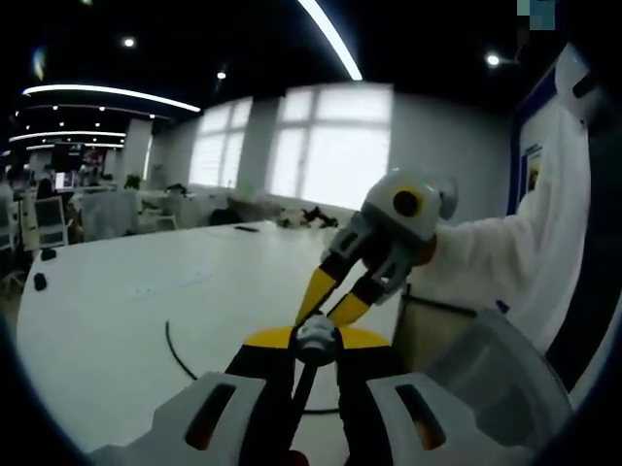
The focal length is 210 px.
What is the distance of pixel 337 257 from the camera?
17.7cm

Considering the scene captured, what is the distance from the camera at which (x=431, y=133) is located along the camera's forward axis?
1.88 m

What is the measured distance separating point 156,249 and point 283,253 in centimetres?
60.5

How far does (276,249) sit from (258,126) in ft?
8.60

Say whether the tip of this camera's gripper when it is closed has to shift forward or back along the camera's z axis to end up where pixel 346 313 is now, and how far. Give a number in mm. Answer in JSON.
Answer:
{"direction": "forward", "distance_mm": 30}

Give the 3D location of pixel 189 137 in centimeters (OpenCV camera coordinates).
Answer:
(-274.1, -213.6, 354.3)

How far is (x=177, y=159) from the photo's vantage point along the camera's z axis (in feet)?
12.33

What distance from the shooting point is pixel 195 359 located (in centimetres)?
27.9

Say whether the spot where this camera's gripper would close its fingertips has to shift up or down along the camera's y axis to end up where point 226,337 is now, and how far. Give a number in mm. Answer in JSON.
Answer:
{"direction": "down", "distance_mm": 158}

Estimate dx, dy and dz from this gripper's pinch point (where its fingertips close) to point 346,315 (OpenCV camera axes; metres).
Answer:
(0.021, 0.002, 0.030)

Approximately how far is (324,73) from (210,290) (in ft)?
10.06

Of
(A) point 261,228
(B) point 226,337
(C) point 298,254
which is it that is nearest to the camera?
(B) point 226,337

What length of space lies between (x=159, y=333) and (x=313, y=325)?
40.6 cm

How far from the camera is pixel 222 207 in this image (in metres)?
1.79

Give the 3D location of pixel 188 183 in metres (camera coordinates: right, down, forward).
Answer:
(-2.644, -1.064, 3.654)

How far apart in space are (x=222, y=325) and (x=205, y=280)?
238 millimetres

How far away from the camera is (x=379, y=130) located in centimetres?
215.6

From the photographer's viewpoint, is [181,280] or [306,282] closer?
[181,280]

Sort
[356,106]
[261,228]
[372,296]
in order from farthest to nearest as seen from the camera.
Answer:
[356,106], [261,228], [372,296]

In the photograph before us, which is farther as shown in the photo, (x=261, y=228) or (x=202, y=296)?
(x=261, y=228)

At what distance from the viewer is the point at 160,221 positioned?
6.511 ft

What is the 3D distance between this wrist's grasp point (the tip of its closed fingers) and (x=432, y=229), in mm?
139

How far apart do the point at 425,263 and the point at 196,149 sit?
447.1cm

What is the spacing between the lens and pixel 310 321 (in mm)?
113

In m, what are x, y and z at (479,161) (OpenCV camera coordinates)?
(1.883, -0.829, 1.659)

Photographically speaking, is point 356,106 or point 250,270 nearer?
point 250,270

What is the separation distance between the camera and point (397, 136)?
2.07m
